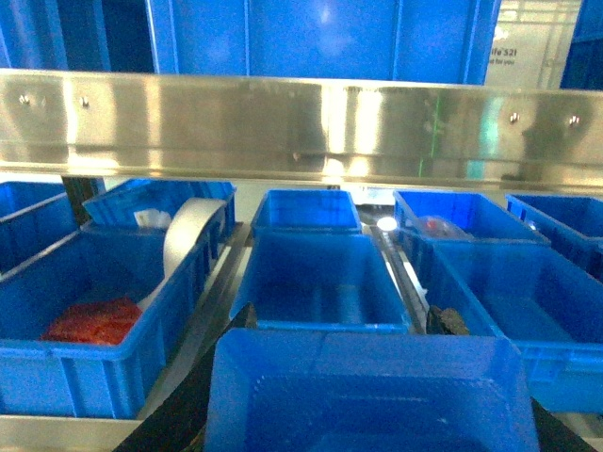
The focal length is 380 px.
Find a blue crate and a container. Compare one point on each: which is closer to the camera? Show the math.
Blue crate: at (292, 390), depth ≈ 5.7 cm
Container: at (55, 374), depth ≈ 59.0 cm
Compare the depths: 5.7 < 59.0
Answer: blue crate
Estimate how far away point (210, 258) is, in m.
1.117
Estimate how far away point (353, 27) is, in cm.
33.3
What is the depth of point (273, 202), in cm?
144.9
